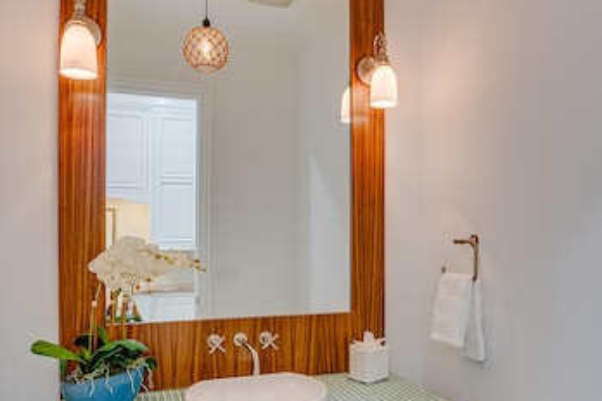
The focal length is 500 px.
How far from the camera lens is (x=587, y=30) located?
1.39m

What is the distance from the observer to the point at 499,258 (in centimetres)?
169

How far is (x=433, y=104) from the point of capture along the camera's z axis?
6.99ft

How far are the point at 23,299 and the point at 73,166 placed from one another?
48 cm

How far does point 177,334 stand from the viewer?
183cm

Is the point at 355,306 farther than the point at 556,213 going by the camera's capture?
Yes

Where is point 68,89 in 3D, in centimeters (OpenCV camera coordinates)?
(-79, -37, 180)

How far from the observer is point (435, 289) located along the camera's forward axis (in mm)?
2077

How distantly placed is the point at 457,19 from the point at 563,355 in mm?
1305

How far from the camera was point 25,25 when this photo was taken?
5.87 ft

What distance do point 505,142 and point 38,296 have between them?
1.66 metres

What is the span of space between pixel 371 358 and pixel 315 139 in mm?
903

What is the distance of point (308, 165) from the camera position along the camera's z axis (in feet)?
6.81

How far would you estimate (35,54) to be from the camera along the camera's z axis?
180 centimetres

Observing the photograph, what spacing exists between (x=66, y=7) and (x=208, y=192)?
2.55 ft

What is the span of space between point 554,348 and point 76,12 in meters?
1.83

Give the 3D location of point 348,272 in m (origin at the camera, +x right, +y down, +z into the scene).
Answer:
(0.20, 0.31, 2.08)

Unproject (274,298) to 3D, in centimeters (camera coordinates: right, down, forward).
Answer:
(-10, 39, 196)

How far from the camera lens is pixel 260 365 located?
6.25ft

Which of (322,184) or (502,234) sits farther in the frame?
(322,184)

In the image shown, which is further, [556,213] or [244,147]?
[244,147]
